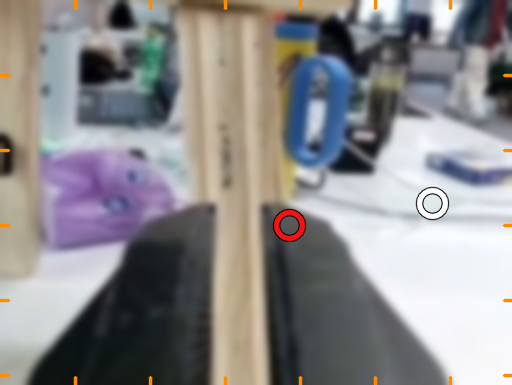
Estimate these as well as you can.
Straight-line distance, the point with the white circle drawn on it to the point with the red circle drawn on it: 64.0 cm.
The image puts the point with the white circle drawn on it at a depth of 68.7 cm.
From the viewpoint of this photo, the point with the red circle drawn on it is 8.7 cm away.
